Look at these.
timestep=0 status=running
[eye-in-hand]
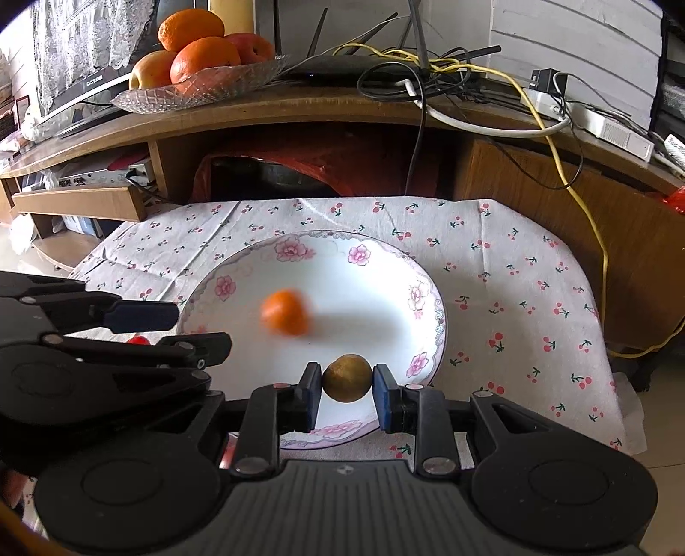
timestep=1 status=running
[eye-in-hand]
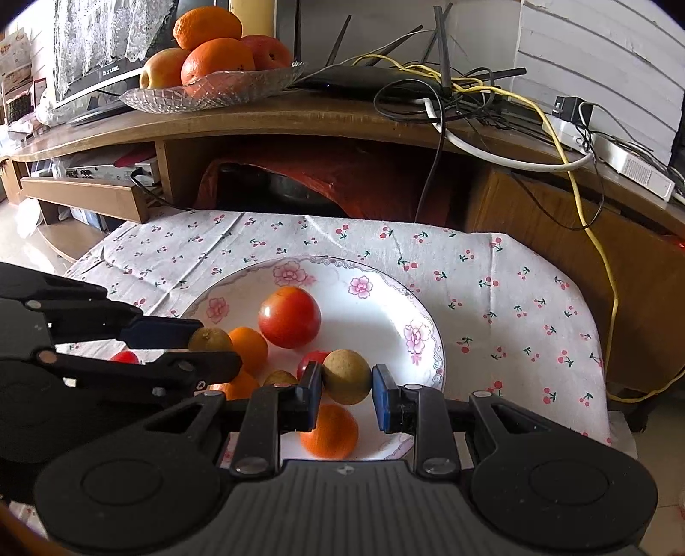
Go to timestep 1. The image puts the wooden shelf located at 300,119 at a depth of 27.1 centimetres.
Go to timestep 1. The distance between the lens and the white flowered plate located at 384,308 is 23.7 centimetres.
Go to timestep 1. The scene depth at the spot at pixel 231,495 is 4.6 centimetres.
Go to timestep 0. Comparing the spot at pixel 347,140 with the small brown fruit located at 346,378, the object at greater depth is the spot at pixel 347,140.
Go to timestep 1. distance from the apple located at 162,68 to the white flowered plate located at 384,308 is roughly 36.9 centimetres
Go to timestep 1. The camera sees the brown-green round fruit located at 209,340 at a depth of 16.4 centimetres.
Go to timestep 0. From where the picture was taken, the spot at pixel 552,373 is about 19.5 centimetres away.
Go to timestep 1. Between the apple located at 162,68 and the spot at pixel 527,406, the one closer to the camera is the spot at pixel 527,406.
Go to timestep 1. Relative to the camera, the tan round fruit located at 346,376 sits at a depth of 13.6 centimetres.
